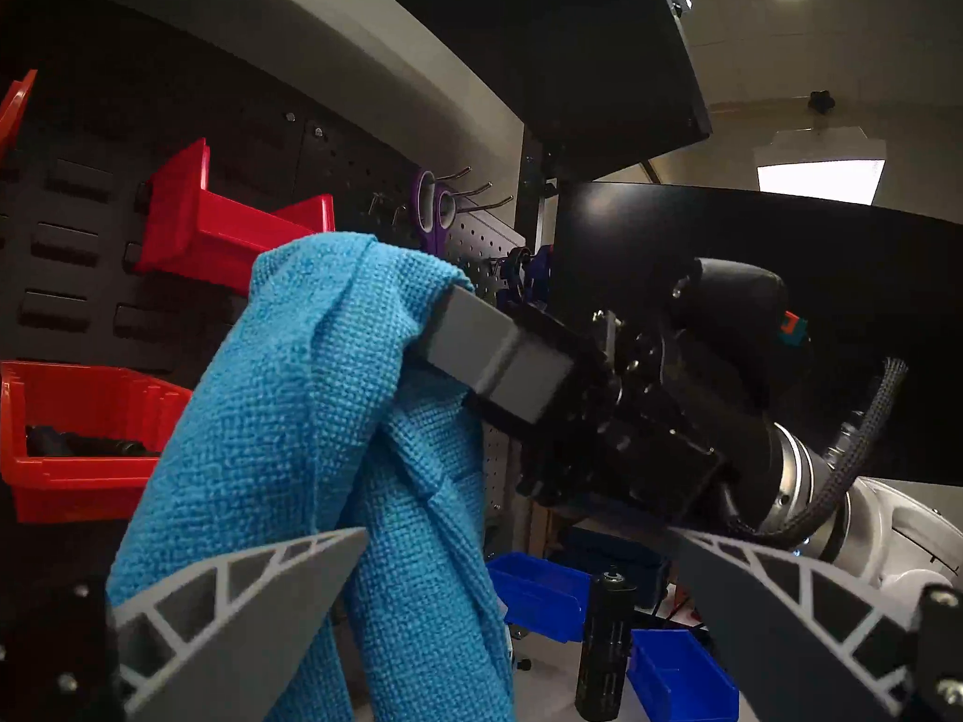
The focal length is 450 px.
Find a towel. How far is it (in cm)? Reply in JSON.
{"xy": [310, 428], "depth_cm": 10.9}
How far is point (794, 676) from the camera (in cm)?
6.4
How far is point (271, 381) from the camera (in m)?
0.107
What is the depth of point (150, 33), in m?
0.279
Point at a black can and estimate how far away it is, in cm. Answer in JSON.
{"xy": [612, 595], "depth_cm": 58.7}
